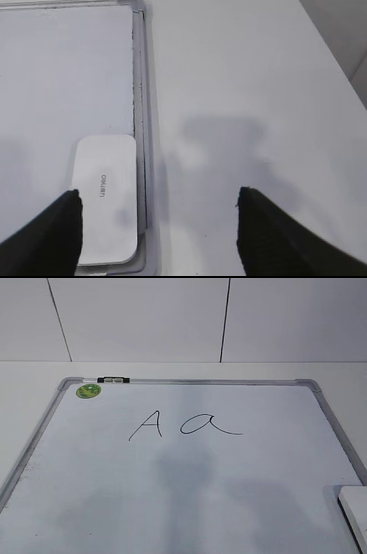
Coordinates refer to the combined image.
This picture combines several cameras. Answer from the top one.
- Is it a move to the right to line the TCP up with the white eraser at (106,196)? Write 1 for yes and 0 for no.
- 0
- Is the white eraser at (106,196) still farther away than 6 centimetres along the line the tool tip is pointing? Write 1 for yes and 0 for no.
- 1
